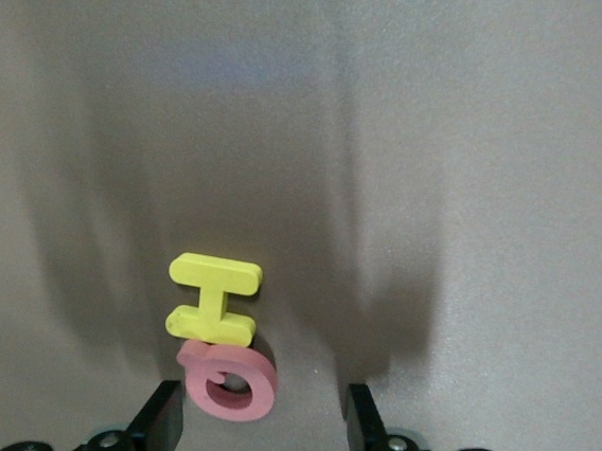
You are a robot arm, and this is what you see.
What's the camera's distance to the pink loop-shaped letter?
Roughly 139 mm.

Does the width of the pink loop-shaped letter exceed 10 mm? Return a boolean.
True

